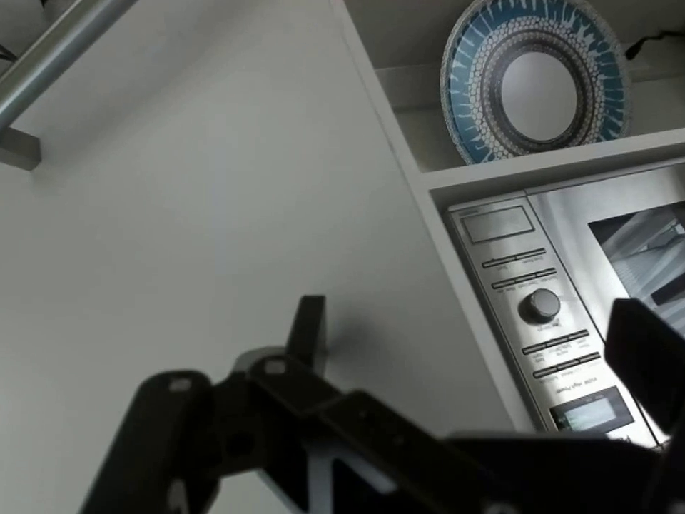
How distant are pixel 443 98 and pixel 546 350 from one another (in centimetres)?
61.1

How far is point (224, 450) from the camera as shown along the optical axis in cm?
11.4

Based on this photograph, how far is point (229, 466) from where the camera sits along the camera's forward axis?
4.52 inches

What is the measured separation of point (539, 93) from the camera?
99.4cm

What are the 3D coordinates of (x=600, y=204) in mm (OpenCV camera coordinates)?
(268, -54, 532)

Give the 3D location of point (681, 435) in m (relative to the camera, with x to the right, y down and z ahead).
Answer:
(0.056, 0.030, 0.084)

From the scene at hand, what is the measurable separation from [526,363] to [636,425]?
10.3 centimetres

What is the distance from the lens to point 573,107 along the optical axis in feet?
3.303

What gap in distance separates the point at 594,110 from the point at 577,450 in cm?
107.9

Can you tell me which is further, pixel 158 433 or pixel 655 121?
pixel 655 121

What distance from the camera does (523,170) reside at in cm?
52.0

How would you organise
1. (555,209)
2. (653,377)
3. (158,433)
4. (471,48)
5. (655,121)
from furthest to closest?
(655,121) > (471,48) > (555,209) > (653,377) > (158,433)

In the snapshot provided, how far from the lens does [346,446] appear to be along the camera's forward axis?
85mm

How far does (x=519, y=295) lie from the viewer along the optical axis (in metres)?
0.469

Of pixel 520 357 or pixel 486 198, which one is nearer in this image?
pixel 520 357

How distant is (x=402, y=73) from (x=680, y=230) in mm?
687

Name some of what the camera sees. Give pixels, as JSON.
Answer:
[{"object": "bar handle", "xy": [42, 72]}]

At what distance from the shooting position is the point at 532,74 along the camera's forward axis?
38.95 inches
